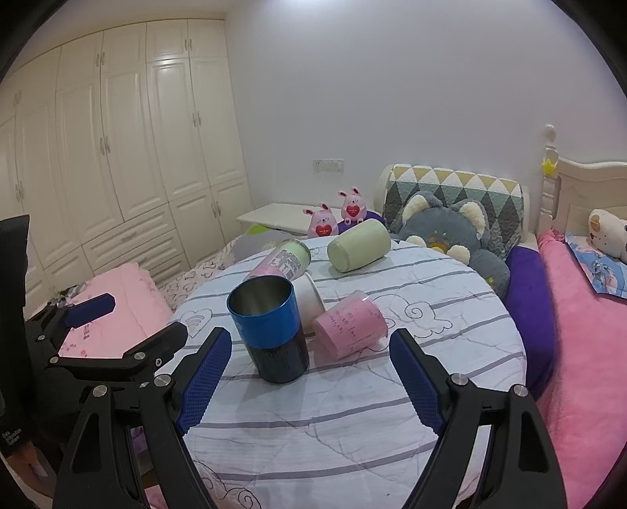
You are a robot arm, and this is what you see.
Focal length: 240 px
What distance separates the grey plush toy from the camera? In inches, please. 30.7 in.
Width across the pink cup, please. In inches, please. 2.8 in.
